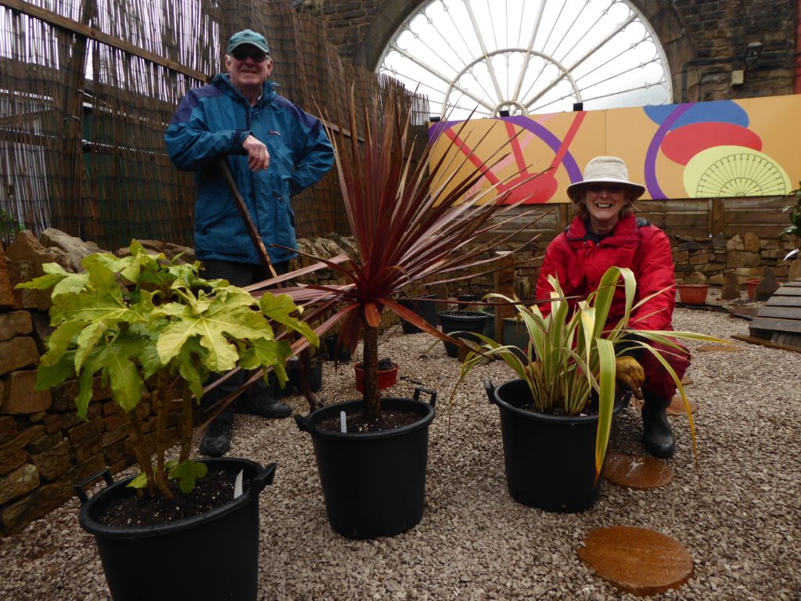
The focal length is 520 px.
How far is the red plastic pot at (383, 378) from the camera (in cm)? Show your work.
Edge pixels: (354, 378), (397, 378)
Physical span ~ 23.8 cm
Span in the image = 397 - 354 = 43 px
Depth = focal length * physical span / span in the image = 520 * 23.8 / 43 = 287.8 cm
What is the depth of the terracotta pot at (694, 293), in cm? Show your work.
Edge pixels: (677, 287), (708, 287)
Physical span ~ 32.3 cm
Span in the image = 708 - 677 = 31 px
Depth = focal length * physical span / span in the image = 520 * 32.3 / 31 = 541.8 cm
